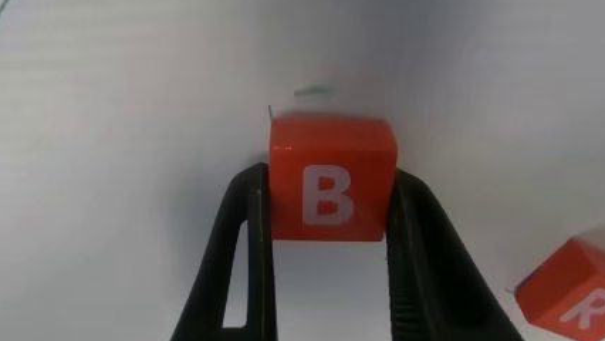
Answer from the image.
Point (375,306) sits 6.7 inches from the camera.
Given point (60,108) and point (173,218), the farther one from the lens is point (173,218).
The camera is separated from point (47,168) by 5.2 inches.
Looking through the camera, point (6,257) is about 5.9 inches away.
From the viewpoint of this photo, point (48,226) is 5.7 inches away.
Point (409,198) sits 4.4 inches from the camera.
Point (6,257) lies at a distance from point (60,108) of about 2.5 inches.
